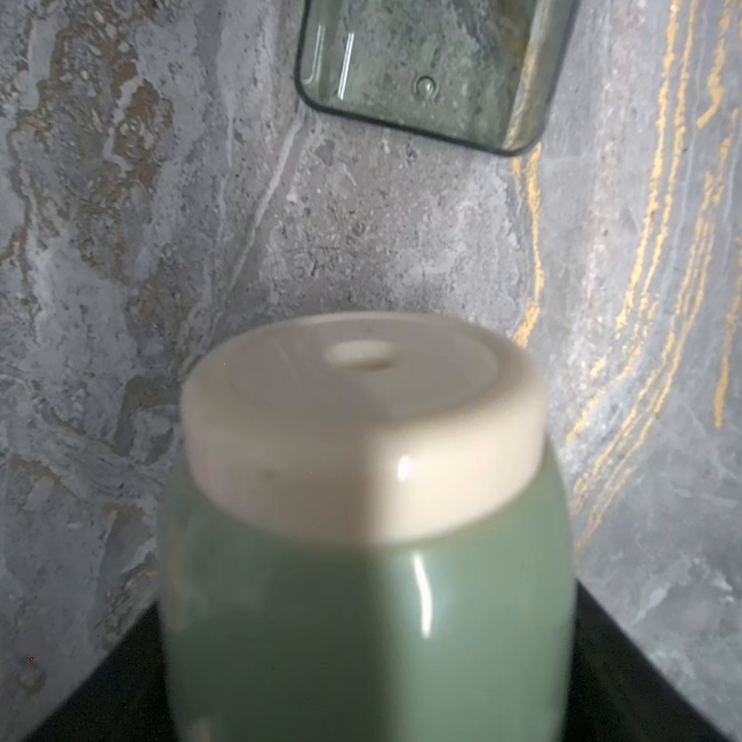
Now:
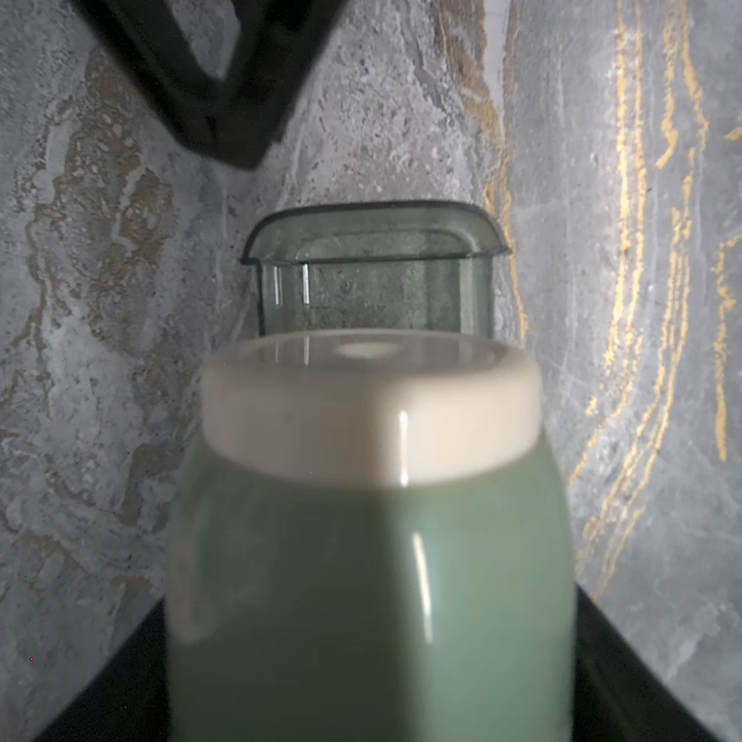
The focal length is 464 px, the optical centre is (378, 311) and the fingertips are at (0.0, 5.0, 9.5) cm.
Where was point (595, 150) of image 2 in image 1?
[635, 102]
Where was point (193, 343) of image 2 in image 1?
[192, 276]
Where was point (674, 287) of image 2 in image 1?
[696, 254]
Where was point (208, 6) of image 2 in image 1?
out of view
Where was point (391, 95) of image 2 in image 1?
[422, 18]
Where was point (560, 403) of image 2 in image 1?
[567, 362]
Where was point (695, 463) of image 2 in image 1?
[690, 429]
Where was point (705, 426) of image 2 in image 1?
[705, 394]
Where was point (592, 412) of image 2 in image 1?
[598, 374]
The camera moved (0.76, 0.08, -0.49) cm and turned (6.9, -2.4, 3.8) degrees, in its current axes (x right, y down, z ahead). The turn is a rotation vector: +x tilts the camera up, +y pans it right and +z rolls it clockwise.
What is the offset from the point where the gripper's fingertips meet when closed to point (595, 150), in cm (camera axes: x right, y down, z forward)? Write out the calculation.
Same point in image 1: (635, 102)
Lens distortion: small
Corrected for the turn = (635, 102) rotated by (-6.9, 2.4, -3.8) degrees = (636, 146)
Shift in x = 636 - 595 = 41 px
Pixels from centre = 636 - 378 = 258 px
Depth = (focal length * move right - pixels from centre * move ahead) / shift = (464 * 0.76 - 258 * (-0.49)) / 41 = (352.64 - (-126.42)) / 41 = 479.06 / 41 = 11.7 cm
Right of the camera ≈ 5.5 cm
Down from the camera ≈ -3.8 cm
Offset = (right, down, depth) - fingertips = (5.5, -3.8, 11.7) - (0.0, 5.0, 9.5) = (5.5, -8.8, 2.2) cm
Between the fingers? no
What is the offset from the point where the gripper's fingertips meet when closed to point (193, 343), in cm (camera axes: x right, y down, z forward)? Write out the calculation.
Same point in image 1: (192, 276)
Lens distortion: small
Corrected for the turn = (192, 276) rotated by (-6.9, 2.4, -3.8) degrees = (214, 344)
Shift in x = 214 - 193 = 21 px
Pixels from centre = 214 - 378 = -164 px
Depth = (focal length * move right - pixels from centre * move ahead) / shift = (464 * 0.76 - (-164) * (-0.49)) / 21 = (352.64 - 80.36) / 21 = 272.28 / 21 = 13.0 cm
Right of the camera = (x - centre x) * depth / focal length = (193 - 378) * 13.0 / 464 = -5.2 cm
Down from the camera = (y - centre y) * depth / focal length = (343 - 311) * 13.0 / 464 = 0.9 cm
Offset = (right, down, depth) - fingertips = (-5.2, 0.9, 13.0) - (0.0, 5.0, 9.5) = (-5.2, -4.1, 3.5) cm
Between the fingers? no
